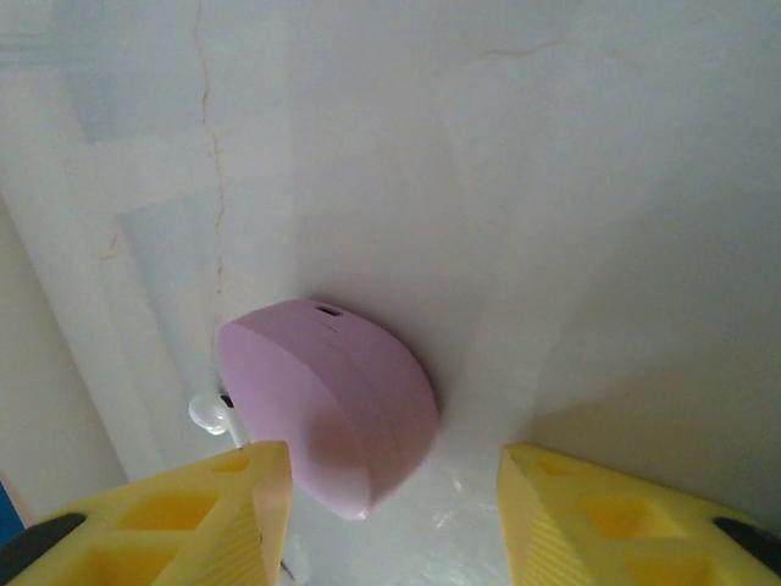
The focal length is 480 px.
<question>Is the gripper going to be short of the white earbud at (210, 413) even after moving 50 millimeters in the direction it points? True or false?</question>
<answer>true</answer>
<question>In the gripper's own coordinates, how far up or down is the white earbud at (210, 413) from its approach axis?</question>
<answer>65 millimeters down</answer>
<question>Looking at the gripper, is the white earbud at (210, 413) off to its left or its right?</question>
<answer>left</answer>
